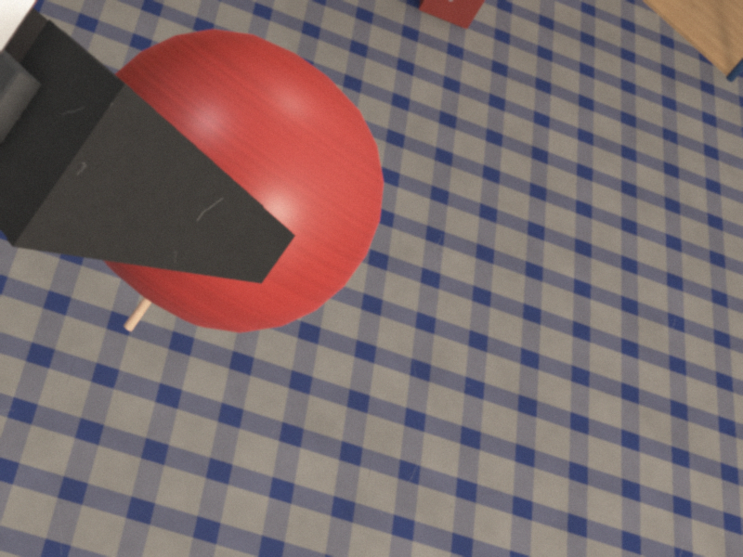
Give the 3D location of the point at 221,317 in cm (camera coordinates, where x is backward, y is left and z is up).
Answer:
(-34.8, 3.7, -0.9)

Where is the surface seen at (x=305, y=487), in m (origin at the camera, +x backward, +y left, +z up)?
(-1.279, 0.060, -0.188)

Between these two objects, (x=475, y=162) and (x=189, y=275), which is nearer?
(x=189, y=275)

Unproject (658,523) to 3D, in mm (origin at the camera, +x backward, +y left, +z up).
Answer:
(-1414, -286, -244)

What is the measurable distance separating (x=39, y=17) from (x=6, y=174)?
108mm

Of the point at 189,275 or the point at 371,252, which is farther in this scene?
the point at 371,252

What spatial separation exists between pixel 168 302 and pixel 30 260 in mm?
992

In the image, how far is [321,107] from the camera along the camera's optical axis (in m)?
0.341

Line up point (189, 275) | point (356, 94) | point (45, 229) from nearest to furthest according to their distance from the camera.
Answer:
point (45, 229) → point (189, 275) → point (356, 94)

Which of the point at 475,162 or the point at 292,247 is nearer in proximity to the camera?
the point at 292,247

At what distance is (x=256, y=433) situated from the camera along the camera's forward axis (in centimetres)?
129.1

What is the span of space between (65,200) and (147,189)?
2.1cm

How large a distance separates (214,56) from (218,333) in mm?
1010

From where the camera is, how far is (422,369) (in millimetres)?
1408

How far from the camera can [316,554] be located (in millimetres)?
1245

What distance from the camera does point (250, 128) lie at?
1.078 feet

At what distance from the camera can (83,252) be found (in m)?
0.269

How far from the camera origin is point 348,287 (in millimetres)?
1432

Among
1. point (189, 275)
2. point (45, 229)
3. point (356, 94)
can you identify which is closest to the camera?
point (45, 229)

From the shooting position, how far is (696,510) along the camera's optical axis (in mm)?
1443

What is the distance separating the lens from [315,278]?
345 millimetres

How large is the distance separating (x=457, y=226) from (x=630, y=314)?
0.216 meters

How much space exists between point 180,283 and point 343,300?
1.082m
